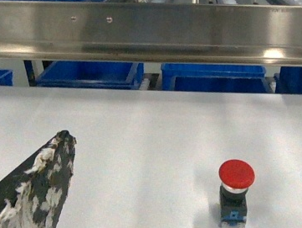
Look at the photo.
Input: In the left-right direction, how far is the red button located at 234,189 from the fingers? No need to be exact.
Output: 4 centimetres right
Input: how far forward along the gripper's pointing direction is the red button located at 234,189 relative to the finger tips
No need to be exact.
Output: about 16 centimetres
